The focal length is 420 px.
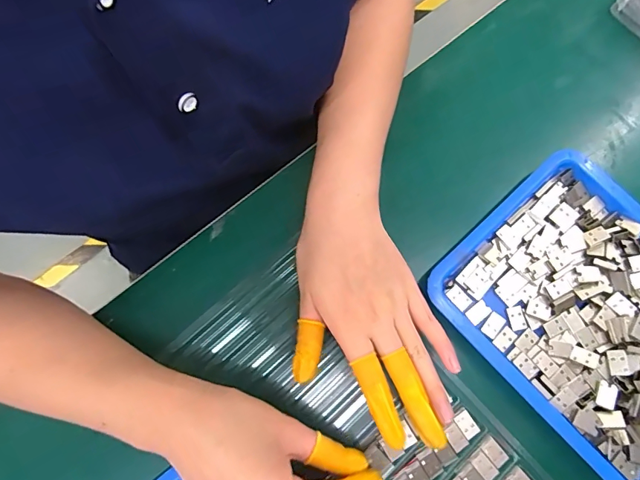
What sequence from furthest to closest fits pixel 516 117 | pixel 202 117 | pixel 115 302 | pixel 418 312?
pixel 516 117
pixel 115 302
pixel 418 312
pixel 202 117

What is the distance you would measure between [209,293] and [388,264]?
0.147m

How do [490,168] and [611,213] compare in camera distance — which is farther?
[490,168]

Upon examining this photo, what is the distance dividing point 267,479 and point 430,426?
104mm

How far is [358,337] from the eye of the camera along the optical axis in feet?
0.904

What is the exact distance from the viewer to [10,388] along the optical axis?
0.285m

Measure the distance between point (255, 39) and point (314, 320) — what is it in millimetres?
173

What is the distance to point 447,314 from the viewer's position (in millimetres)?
295

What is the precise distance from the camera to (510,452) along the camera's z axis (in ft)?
0.938

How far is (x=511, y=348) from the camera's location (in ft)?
0.998

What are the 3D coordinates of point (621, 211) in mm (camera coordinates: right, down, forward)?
(238, -23, 310)

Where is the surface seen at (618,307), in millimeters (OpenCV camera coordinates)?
(223, 51, 291)

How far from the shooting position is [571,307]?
0.302 meters

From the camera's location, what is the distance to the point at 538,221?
0.317 meters

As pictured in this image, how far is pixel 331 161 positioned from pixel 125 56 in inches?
5.46

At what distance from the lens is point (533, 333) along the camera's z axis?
0.303 meters

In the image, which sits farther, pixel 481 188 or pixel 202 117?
pixel 481 188

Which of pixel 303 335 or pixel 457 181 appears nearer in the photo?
pixel 303 335

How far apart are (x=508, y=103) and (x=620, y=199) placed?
12.9 cm

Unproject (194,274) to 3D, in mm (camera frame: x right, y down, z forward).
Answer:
(-97, 28, 343)

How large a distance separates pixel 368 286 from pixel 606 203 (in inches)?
8.24

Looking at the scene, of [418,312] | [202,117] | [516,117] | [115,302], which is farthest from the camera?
[516,117]

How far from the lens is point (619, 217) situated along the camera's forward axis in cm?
30.9
